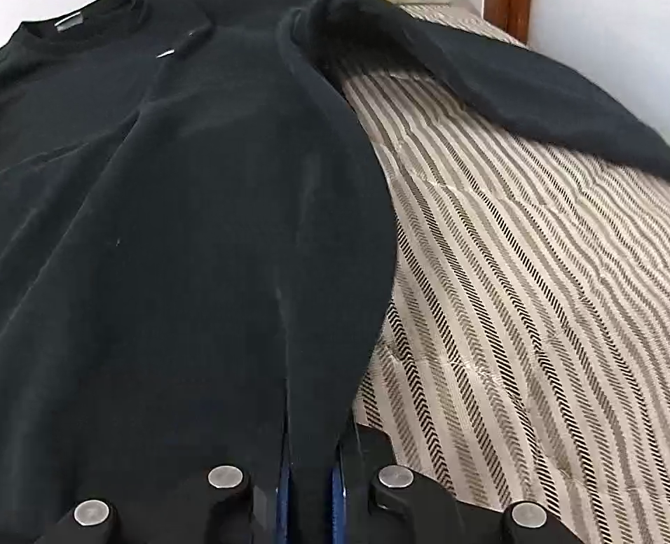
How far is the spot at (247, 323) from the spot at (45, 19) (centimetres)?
60.2
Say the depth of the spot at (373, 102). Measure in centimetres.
25.5
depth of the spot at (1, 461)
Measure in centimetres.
11.7
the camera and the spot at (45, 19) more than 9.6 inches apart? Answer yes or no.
Yes.
